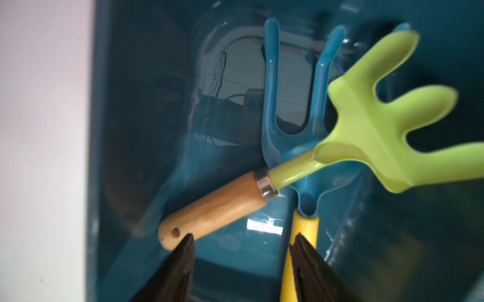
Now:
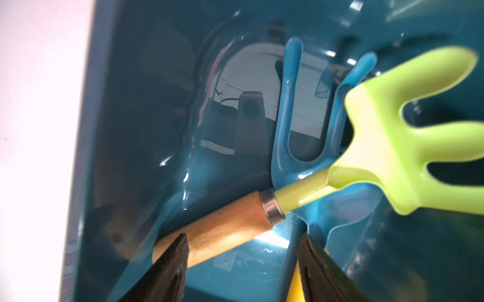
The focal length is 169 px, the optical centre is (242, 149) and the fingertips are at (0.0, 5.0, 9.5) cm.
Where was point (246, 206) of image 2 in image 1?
[242, 185]
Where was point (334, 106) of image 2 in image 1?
[315, 82]
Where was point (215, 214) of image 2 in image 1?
[214, 193]
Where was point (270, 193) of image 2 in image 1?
[264, 172]
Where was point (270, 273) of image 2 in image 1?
[270, 242]
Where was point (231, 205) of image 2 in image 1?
[228, 185]
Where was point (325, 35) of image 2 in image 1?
[301, 13]
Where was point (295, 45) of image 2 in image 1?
[273, 25]
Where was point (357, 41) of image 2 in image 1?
[330, 15]
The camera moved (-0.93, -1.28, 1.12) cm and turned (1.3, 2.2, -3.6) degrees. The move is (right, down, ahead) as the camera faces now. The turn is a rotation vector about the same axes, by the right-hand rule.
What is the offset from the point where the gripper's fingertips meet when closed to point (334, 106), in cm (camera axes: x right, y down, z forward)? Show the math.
Same point in image 1: (315, 82)
Lens distortion: small
Corrected for the turn = (315, 82) rotated by (-1.3, -2.2, 3.6) degrees = (311, 92)
Disparity in x = 311 - 334 = -23 px
Pixels from centre = 311 - 242 = 69 px
Depth = (focal length × move right - pixels from centre × move ahead) / disparity = (169 × (-0.93) - 69 × 1.12) / (-23) = (-157.17 - 77.28) / (-23) = -234.45 / (-23) = 10.2 cm
Right of the camera ≈ 5.5 cm
Down from the camera ≈ -2.4 cm
From the fingertips = (right, down, depth) - fingertips = (5.5, -2.4, 10.2) - (0.0, 5.0, 9.5) = (5.5, -7.4, 0.7) cm
Between the fingers? no
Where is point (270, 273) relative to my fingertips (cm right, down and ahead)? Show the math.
Same point in image 1: (270, 242)
Lens distortion: small
Corrected for the turn = (270, 242) rotated by (-1.3, -2.2, 3.6) degrees = (258, 248)
Disparity in y = 248 - 273 = -25 px
Pixels from centre = 248 - 149 = 99 px
Depth = (focal length × move down - pixels from centre × move ahead) / disparity = (169 × (-1.28) - 99 × 1.12) / (-25) = (-216.32 - 110.88) / (-25) = -327.2 / (-25) = 13.1 cm
Right of the camera ≈ 2.2 cm
Down from the camera ≈ 9.0 cm
From the fingertips = (right, down, depth) - fingertips = (2.2, 9.0, 13.1) - (0.0, 5.0, 9.5) = (2.2, 4.0, 3.6) cm
Between the fingers? no
